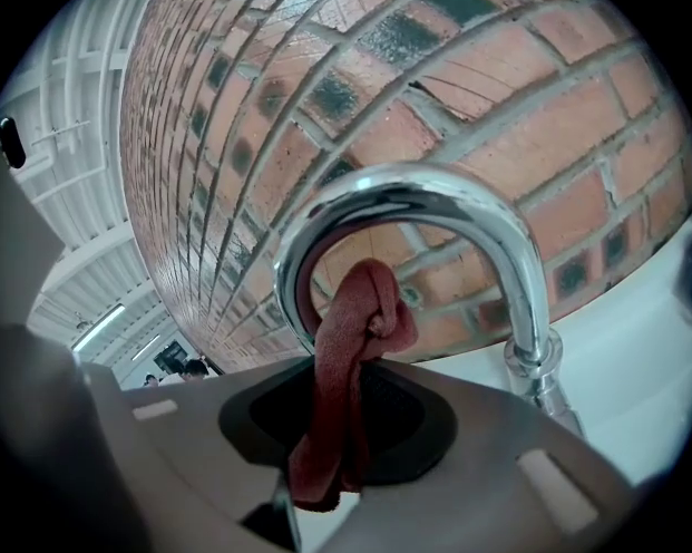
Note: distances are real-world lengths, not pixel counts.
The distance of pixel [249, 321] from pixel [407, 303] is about 38.9 centimeters.
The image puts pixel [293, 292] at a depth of 8.5 centimeters.
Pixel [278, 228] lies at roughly 18.8 centimeters from the camera.
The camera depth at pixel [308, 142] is 12.3 centimeters.
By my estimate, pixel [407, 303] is 17.4 centimeters from the camera.
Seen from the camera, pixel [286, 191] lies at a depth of 15.7 centimeters.
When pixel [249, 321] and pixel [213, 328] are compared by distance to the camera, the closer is pixel [249, 321].
